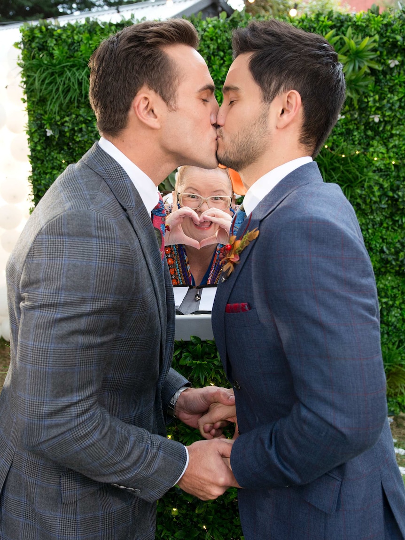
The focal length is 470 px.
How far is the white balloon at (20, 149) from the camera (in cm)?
535.5
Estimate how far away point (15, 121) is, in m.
5.258
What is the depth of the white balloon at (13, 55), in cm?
503.1
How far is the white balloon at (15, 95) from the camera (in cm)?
517.6
